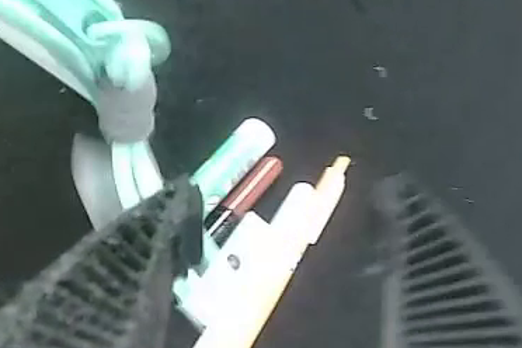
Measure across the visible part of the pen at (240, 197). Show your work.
True span ≈ 5.7 cm
Edge pixels: (210, 236), (274, 157)
Span in pixels = sqrt((274 - 210)^2 + (236 - 157)^2) = 102 px
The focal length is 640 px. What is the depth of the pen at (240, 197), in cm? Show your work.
Depth = focal length * true span / span in pixels = 640 * 5.7 / 102 = 35.8 cm
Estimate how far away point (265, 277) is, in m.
0.33
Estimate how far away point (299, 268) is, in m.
0.34
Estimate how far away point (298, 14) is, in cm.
39.7
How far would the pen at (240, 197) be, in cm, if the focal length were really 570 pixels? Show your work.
Depth = focal length * true span / span in pixels = 570 * 5.7 / 102 = 31.9 cm
